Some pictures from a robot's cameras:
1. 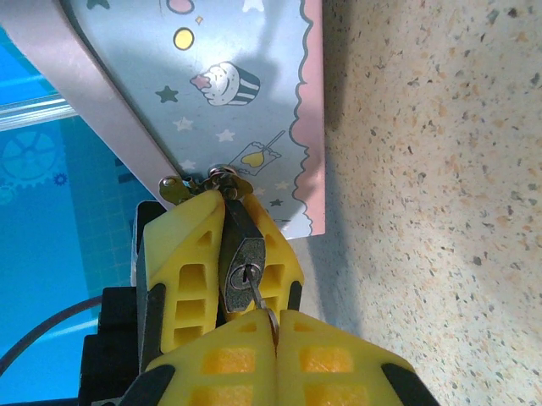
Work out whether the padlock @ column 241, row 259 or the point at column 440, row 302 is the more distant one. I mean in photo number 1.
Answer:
The point at column 440, row 302.
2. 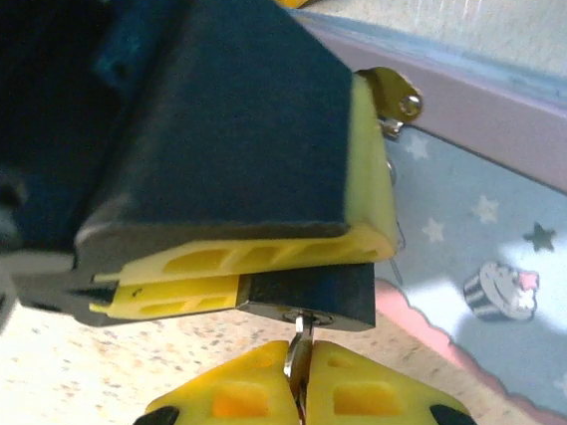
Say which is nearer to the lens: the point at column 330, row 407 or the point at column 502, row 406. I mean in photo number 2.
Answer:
The point at column 330, row 407.
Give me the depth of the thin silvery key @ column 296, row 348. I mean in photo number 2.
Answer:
Approximately 83mm.
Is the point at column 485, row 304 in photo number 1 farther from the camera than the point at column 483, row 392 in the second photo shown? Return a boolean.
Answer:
False
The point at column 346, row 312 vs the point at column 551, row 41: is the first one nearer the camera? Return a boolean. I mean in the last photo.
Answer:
True
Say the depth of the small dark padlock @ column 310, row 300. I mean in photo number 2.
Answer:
Approximately 79mm.
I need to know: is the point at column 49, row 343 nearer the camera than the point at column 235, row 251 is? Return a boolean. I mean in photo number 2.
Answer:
False
